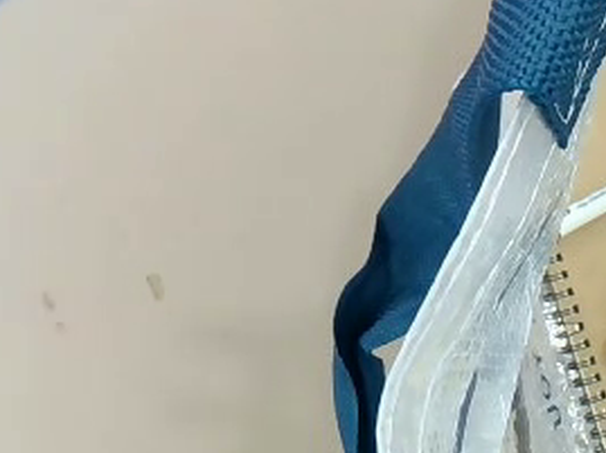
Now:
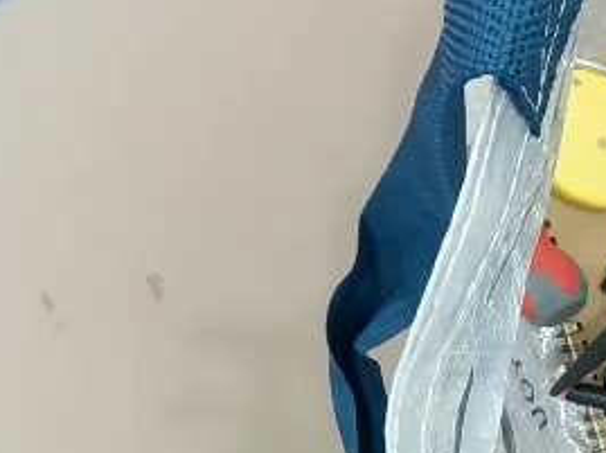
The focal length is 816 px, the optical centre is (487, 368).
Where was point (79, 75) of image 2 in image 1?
[78, 75]
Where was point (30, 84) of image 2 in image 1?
[29, 84]
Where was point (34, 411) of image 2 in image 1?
[34, 411]
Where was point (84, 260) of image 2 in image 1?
[83, 260]
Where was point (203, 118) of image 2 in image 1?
[202, 118]
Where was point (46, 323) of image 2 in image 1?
[45, 323]
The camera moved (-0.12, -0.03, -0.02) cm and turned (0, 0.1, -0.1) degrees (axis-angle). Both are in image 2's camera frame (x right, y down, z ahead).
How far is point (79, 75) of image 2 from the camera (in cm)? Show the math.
In image 1: (78, 75)
Lens distortion: too large to triangulate
Depth by eye ≈ 36.5 cm
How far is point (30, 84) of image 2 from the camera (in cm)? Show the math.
In image 1: (29, 84)
Lens distortion: too large to triangulate
Depth by eye ≈ 36.3 cm
